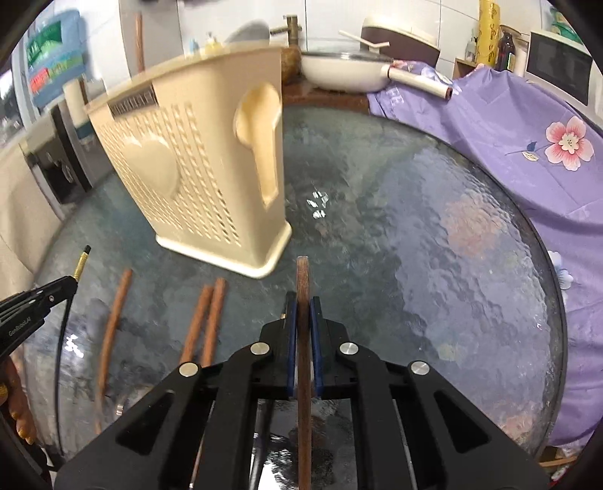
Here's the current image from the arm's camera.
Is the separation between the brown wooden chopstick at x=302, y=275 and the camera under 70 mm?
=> No
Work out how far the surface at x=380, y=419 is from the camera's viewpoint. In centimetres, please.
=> It's 4.6 cm away.
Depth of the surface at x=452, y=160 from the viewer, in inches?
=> The camera is 12.1 in from the surface at x=452, y=160.
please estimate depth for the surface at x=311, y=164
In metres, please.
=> Roughly 0.293 m.
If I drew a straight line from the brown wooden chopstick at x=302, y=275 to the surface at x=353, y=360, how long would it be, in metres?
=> Somewhere around 0.062 m.
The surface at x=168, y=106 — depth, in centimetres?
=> 8.1 cm, roughly.
